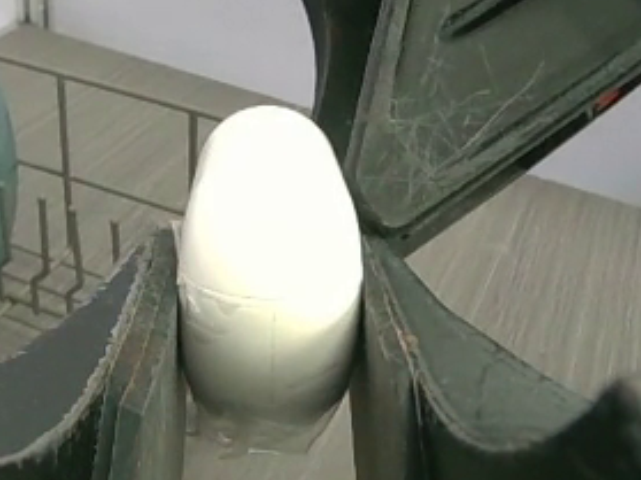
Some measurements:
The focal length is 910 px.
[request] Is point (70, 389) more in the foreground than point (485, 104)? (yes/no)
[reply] yes
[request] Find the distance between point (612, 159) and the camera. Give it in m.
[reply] 0.820 metres
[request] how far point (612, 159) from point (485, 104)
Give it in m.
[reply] 0.712 metres
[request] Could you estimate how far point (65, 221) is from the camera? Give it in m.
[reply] 0.650 metres
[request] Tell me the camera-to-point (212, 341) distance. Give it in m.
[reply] 0.110 metres
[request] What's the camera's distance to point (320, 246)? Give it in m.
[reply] 0.113 metres
